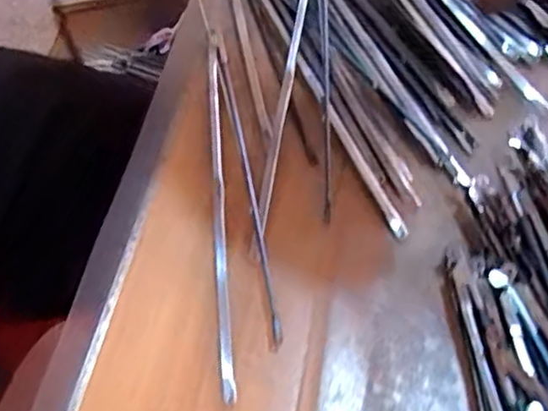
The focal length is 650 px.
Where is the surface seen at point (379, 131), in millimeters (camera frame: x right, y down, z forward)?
(50, -35, 307)

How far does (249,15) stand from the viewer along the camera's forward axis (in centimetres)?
34.3

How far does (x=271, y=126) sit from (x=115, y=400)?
141 mm

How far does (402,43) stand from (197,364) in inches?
7.38

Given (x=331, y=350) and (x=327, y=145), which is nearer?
(x=331, y=350)

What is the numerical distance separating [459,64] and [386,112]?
0.156ft

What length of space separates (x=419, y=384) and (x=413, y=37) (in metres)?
0.17

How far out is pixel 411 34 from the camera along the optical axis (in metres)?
0.33

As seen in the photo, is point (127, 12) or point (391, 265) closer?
point (391, 265)

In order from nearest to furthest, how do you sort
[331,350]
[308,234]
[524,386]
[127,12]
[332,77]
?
1. [524,386]
2. [331,350]
3. [308,234]
4. [332,77]
5. [127,12]

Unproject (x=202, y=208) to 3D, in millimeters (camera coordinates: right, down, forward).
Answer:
(-32, 1, 292)

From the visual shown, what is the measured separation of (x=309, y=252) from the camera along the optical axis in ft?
0.93

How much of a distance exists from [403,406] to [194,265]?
0.10 m

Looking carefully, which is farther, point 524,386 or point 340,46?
point 340,46

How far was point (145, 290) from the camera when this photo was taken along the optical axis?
274 millimetres

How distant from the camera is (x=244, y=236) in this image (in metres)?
0.28

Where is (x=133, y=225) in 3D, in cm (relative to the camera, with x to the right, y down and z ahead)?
(-6.2, 0.9, 28.6)

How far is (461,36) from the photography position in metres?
0.33

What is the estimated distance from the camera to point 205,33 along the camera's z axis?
1.099 ft

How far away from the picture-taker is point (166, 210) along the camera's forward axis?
0.29 meters

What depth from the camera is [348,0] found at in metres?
0.34

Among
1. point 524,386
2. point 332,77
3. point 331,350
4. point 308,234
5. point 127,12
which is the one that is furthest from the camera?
point 127,12
